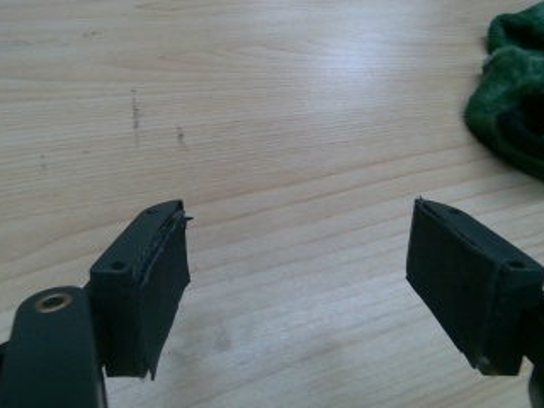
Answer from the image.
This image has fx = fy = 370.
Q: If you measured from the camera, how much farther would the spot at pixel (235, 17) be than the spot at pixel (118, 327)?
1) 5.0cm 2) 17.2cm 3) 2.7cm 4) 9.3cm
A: 2)
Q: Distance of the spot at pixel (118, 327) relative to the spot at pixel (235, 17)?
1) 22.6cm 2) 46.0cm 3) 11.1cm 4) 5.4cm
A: 1)
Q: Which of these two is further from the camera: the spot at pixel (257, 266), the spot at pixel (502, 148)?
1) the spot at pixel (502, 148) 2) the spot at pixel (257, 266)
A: 1)
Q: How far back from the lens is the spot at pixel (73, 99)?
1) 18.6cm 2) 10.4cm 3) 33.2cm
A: 1)
